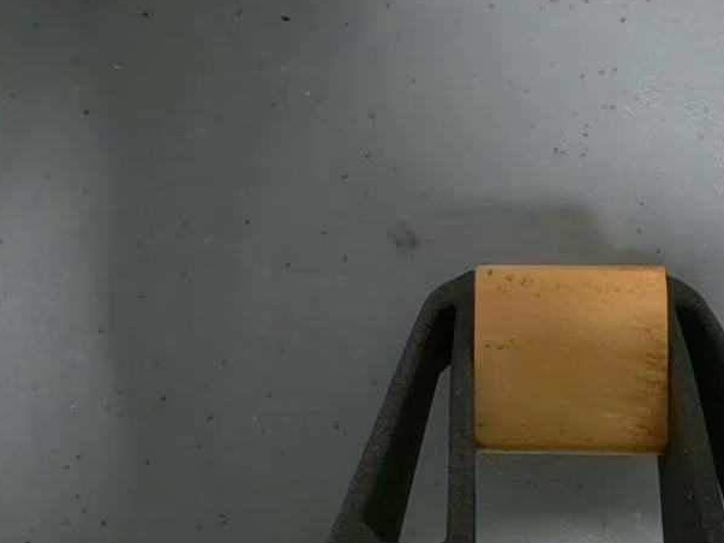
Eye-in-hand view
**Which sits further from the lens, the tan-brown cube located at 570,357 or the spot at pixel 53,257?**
the spot at pixel 53,257

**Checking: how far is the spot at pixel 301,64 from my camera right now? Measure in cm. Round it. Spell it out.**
fourteen centimetres

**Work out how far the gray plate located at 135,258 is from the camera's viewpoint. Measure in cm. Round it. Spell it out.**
fourteen centimetres

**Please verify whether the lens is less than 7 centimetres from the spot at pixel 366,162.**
no

